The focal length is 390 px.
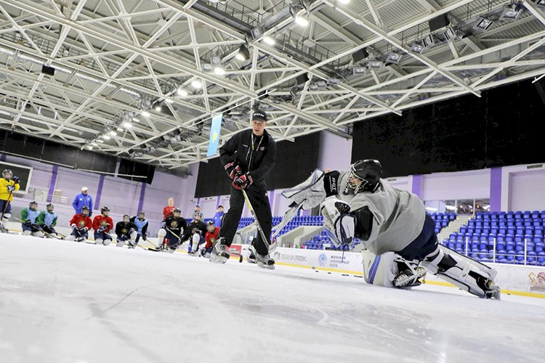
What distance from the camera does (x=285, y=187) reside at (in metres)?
18.4

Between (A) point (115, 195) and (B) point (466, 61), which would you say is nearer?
(B) point (466, 61)

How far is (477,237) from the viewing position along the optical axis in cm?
1000

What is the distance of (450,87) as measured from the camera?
1162 centimetres

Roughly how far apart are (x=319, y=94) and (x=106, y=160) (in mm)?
15700

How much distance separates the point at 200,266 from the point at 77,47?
12288 mm

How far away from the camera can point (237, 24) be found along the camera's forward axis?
30.5 ft

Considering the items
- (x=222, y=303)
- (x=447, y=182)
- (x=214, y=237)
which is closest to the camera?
(x=222, y=303)

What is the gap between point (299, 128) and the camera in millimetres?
18031

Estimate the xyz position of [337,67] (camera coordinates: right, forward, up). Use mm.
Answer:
(2002, 11875, 3502)

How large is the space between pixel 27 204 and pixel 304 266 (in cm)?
1955

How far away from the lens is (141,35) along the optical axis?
11812 mm

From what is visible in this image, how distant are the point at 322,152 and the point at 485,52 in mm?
8684

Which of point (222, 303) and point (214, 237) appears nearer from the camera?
point (222, 303)

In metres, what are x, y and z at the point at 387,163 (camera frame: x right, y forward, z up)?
(4.19, 14.02, 0.65)

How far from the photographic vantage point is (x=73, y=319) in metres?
0.49

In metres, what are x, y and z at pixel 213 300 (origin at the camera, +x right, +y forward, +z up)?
(-0.13, 0.83, -0.26)

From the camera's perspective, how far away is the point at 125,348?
0.40 metres

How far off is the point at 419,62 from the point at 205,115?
326 inches

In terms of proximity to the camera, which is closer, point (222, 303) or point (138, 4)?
point (222, 303)

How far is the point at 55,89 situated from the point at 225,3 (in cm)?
1184

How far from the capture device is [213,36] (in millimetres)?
11250

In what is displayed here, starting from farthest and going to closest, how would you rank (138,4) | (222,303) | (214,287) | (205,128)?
(205,128) → (138,4) → (214,287) → (222,303)
